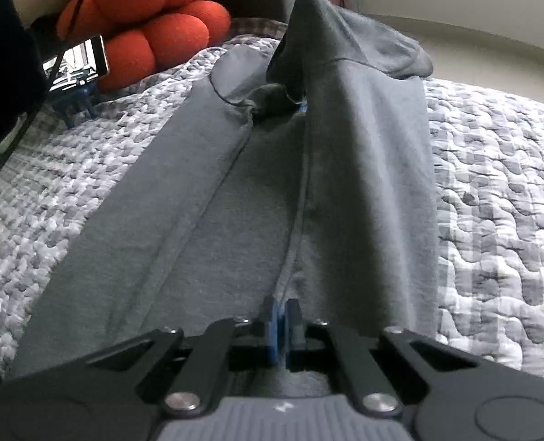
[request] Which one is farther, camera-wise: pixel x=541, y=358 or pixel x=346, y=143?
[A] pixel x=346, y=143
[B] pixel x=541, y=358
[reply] A
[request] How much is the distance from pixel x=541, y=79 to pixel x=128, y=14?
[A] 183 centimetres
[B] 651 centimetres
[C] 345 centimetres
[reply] A
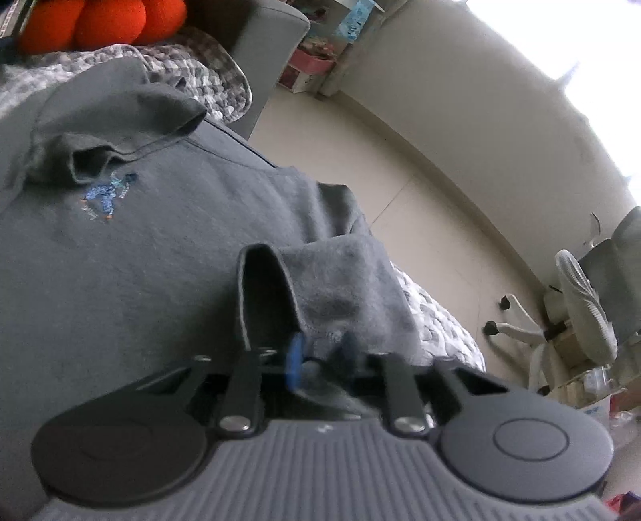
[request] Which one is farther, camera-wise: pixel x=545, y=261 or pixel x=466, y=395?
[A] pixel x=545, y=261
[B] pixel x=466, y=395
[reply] A
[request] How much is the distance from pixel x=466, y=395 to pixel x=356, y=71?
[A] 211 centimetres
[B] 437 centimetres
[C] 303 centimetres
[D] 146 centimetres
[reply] A
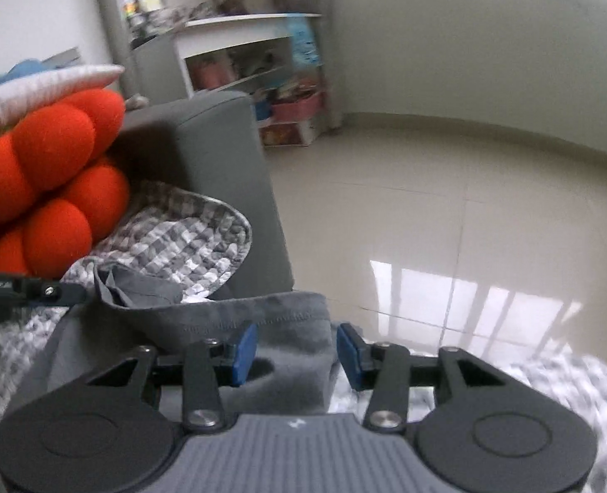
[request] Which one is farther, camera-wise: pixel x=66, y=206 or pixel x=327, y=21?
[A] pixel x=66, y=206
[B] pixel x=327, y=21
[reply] B
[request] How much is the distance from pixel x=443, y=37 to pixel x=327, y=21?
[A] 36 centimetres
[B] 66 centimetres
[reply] B
